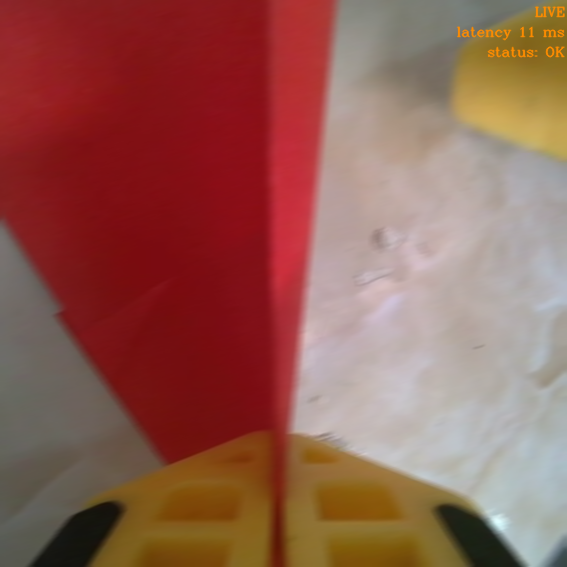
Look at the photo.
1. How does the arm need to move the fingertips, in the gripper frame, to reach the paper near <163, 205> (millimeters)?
22 millimetres left, then 45 millimetres up, then 18 millimetres forward
